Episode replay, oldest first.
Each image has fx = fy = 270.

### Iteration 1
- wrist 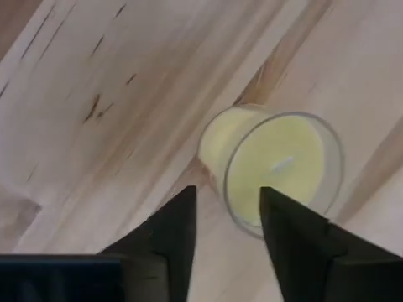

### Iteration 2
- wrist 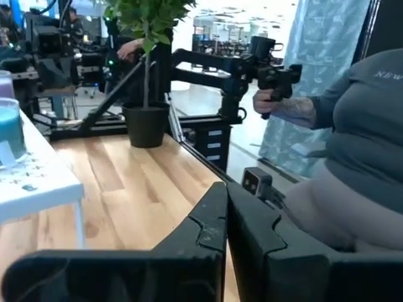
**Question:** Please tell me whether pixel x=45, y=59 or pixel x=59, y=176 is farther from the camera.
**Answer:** Pixel x=45, y=59

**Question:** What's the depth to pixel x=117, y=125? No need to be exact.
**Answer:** Around 734 mm

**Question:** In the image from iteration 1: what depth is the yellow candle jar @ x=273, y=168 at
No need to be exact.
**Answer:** Around 106 mm

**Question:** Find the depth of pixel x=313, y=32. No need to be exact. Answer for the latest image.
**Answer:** Around 1982 mm

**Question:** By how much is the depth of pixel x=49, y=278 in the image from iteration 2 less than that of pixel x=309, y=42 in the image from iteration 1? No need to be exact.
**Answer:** 101 mm

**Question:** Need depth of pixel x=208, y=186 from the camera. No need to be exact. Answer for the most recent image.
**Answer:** Around 496 mm

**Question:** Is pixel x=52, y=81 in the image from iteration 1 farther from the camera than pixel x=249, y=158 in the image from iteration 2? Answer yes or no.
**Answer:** No

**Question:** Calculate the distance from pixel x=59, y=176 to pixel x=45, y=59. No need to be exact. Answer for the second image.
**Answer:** Around 463 mm

